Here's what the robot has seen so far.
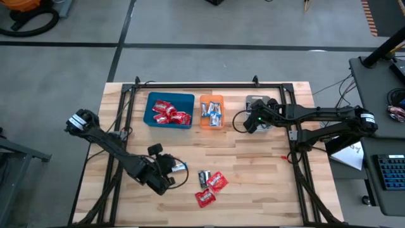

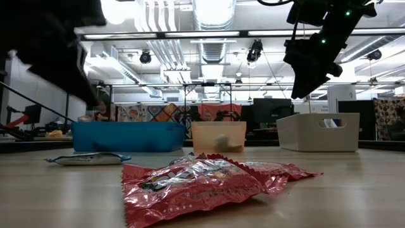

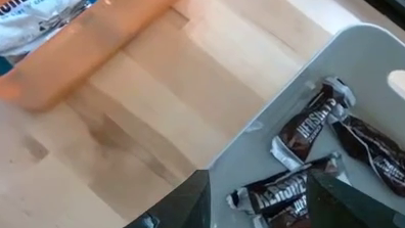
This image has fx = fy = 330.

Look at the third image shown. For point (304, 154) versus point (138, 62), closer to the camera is point (304, 154).
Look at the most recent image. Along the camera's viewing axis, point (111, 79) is 25.7 centimetres out.
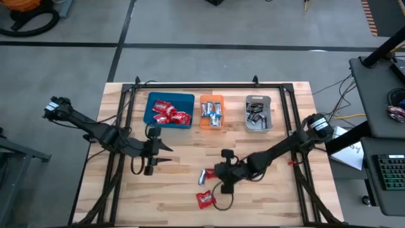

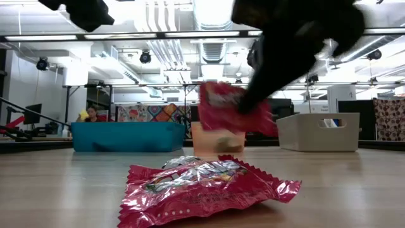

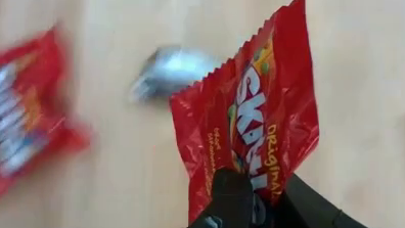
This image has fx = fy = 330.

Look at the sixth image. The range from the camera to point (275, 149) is 8.6 centimetres.
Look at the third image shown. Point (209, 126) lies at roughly 24.6 centimetres from the camera.
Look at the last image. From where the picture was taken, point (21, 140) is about 14.7 centimetres away.
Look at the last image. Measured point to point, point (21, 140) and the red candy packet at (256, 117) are 10.6 centimetres apart.
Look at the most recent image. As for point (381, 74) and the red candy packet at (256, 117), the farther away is point (381, 74).
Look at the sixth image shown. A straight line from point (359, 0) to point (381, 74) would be 5.0 centimetres long.
